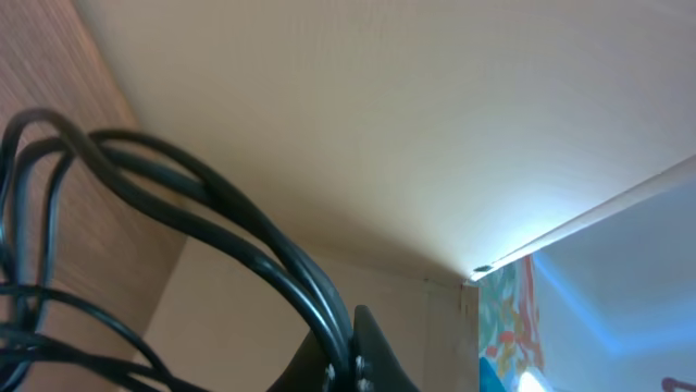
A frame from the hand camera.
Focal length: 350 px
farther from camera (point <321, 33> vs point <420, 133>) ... point <420, 133>
